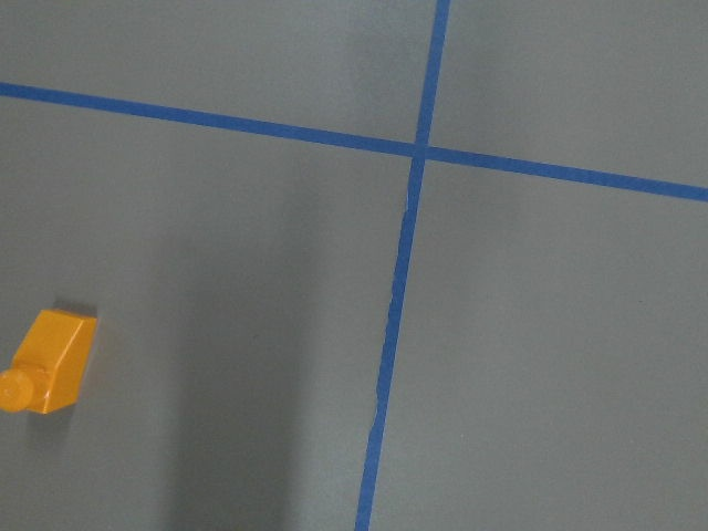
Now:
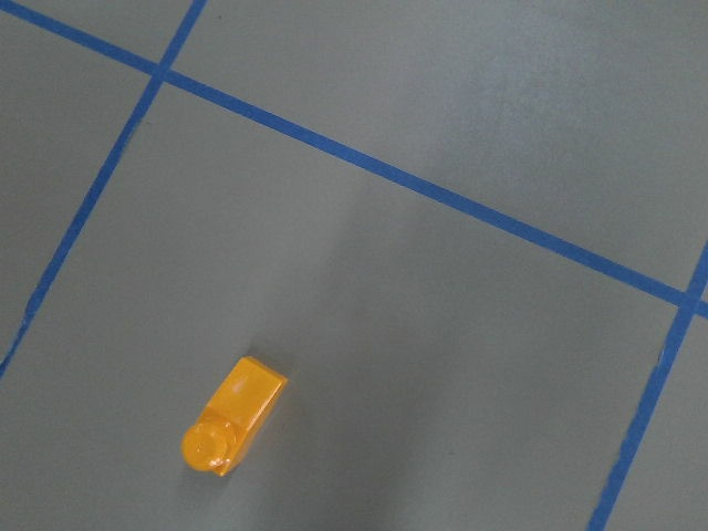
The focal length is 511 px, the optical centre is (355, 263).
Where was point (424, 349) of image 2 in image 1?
[208, 256]
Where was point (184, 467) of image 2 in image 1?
[27, 421]
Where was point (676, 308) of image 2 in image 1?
[410, 158]
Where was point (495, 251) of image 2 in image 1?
[247, 153]
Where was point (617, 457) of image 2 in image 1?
[391, 296]
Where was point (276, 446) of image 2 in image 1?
[103, 378]
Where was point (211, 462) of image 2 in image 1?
[24, 402]
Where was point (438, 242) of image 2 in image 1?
[196, 159]
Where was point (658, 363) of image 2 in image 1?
[406, 209]
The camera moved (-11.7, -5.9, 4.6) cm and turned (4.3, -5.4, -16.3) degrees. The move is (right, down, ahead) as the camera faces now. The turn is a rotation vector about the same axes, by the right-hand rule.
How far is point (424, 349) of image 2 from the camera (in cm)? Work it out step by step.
Same point in image 1: (208, 256)
Lens distortion: small
With the camera's turn undone = (208, 256) rotated by (-4.3, 5.4, 16.3) degrees = (261, 260)
Shift in x = 261 - 424 = -163 px
Pixels from centre = 261 - 355 = -94 px
Depth = (focal length * move right - pixels from centre * move ahead) / shift = (511 * (-11.7) - (-94) * 4.6) / (-163) = (-5978.7 - (-432.4)) / (-163) = -5546.3 / (-163) = 34.0 cm
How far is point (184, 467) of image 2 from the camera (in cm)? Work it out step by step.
Same point in image 1: (27, 421)
Lens distortion: small
With the camera's turn undone = (27, 421) rotated by (-4.3, 5.4, 16.3) degrees = (51, 364)
Shift in x = 51 - 184 = -133 px
Pixels from centre = 51 - 355 = -304 px
Depth = (focal length * move right - pixels from centre * move ahead) / shift = (511 * (-11.7) - (-304) * 4.6) / (-133) = (-5978.7 - (-1398.4)) / (-133) = -4580.3 / (-133) = 34.4 cm
